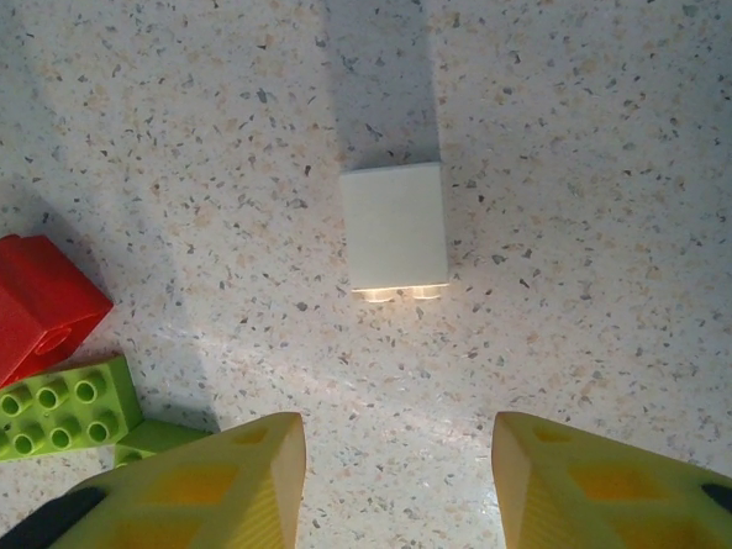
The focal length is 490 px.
Q1. Is it true that the red lego located at (49,307) is anywhere but the right half of the image?
A1. yes

Q2. To get the red lego located at (49,307) out of the picture by the longest sideways route, do I slide it left or right?
A2. right

Q3. For someone being photographed and looking back at this camera, is the lime green lego located at (154,437) on their left or right?
A3. right

